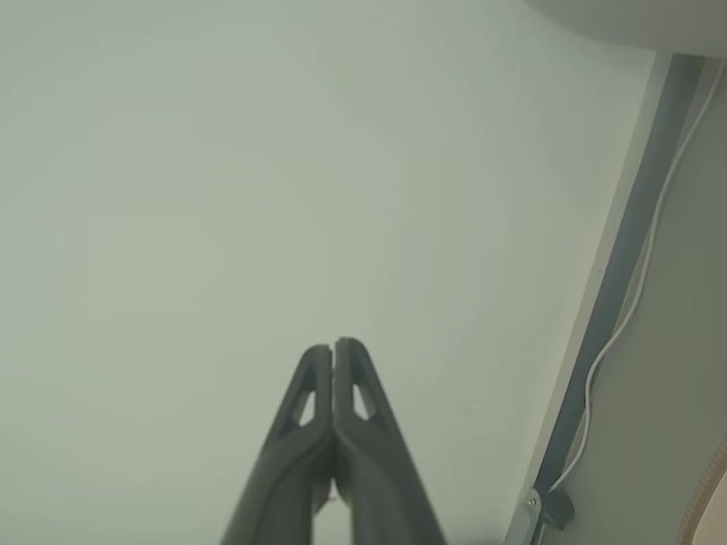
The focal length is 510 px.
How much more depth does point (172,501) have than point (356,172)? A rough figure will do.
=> roughly 19 centimetres
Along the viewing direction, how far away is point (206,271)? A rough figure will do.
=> roughly 67 centimetres
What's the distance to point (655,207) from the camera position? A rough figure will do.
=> roughly 73 centimetres
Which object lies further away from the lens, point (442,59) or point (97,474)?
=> point (97,474)
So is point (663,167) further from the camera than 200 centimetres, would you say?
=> nope
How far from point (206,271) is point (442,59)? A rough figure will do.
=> roughly 39 centimetres
